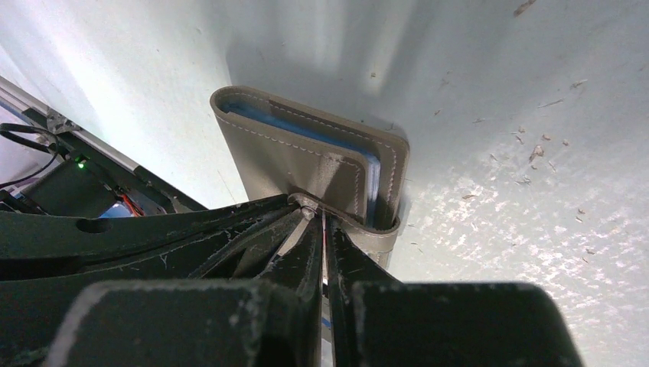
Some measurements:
Q: Please report the distance between the fingertips and the card holder at pixel (294, 157).
[A] 40mm [B] 25mm [C] 15mm [D] 10mm
A: A
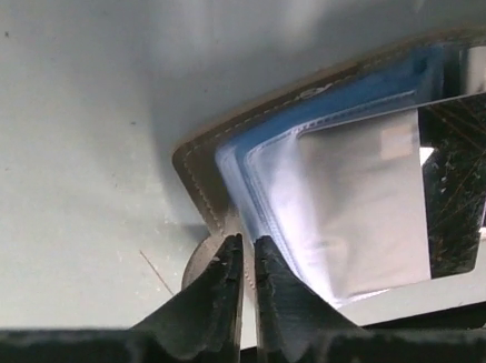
Q: Please report the distance between the fingertips and the card holder at pixel (191, 170).
[A] 16mm [B] 56mm [C] 8mm [D] 30mm
A: D
